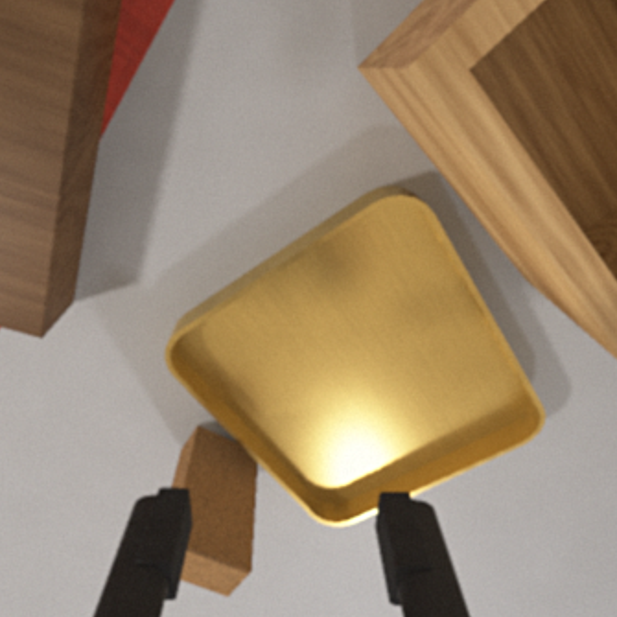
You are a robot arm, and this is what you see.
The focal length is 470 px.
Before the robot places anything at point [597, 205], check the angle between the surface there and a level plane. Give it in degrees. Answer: ~1 deg.
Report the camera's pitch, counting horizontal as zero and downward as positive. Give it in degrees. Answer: ~63 deg.
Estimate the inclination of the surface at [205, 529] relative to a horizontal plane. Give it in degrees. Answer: ~90 deg.
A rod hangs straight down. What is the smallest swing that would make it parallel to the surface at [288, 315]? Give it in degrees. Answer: ~90 deg.
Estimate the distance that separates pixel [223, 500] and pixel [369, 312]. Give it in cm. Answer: ~9.2 centimeters.
